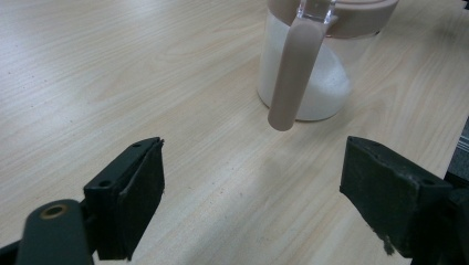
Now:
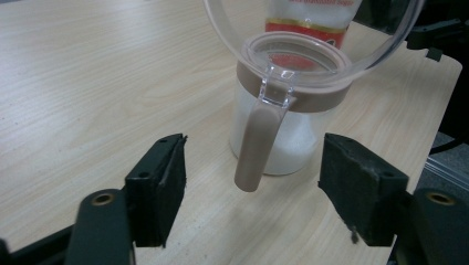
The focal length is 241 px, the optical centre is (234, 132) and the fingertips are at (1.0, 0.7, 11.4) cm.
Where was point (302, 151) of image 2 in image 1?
[338, 92]
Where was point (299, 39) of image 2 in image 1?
out of view
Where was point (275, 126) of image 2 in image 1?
[317, 45]
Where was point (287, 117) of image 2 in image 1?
[324, 46]
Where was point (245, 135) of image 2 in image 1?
[280, 66]
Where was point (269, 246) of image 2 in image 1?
[307, 186]
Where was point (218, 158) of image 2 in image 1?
[247, 107]
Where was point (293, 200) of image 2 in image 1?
[328, 144]
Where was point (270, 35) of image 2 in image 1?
out of view
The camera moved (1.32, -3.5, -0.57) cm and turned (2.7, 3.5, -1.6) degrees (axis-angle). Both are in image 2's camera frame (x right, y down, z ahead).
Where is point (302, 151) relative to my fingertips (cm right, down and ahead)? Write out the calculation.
Match in image 1: (338, 92)
Lens distortion: small
Corrected for the turn = (338, 92) rotated by (-2.7, -3.5, 1.6) degrees = (321, 107)
Shift in y = 107 - 151 = -44 px
Pixels from centre = 107 - 132 = -25 px
Depth = (focal length × move down - pixels from centre × move ahead) / shift = (241 × (-3.5) - (-25) × (-0.57)) / (-44) = (-843.5 - 14.25) / (-44) = -857.75 / (-44) = 19.5 cm
Right of the camera = (x - centre x) × depth / focal length = (302 - 234) × 19.5 / 241 = 5.5 cm
Down from the camera = (y - centre y) × depth / focal length = (151 - 132) × 19.5 / 241 = 1.5 cm
From the fingertips = (right, down, depth) - fingertips = (5.5, 1.5, 19.5) - (1.0, 0.7, 11.4) = (4.5, 0.8, 8.1) cm
Would closing now pinch that exact spot? no
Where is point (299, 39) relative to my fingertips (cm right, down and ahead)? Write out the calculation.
Match in image 1: out of view, so can't triangulate
Depth by eye ≈ 19.0 cm
Right of the camera = (x - centre x) × depth / focal length = (299 - 234) × 19.0 / 241 = 5.1 cm
Down from the camera = (y - centre y) × depth / focal length = (39 - 132) × 19.0 / 241 = -7.3 cm
From the fingertips = (right, down, depth) - fingertips = (5.1, -7.3, 19.0) - (1.0, 0.7, 11.4) = (4.1, -8.0, 7.6) cm
Would closing now pinch that exact spot? no
